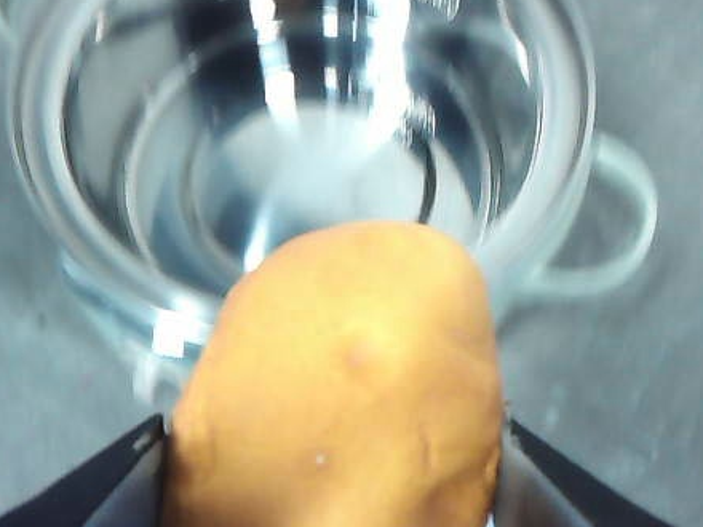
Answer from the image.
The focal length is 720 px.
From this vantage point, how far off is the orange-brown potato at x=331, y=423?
10.3 cm.
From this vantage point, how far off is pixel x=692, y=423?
38.0 cm.
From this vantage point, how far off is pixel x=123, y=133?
35.8 cm.
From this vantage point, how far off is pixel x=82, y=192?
29.0 cm.
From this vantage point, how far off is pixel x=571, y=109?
29.2 cm.
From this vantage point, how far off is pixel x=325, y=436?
10.2 cm.
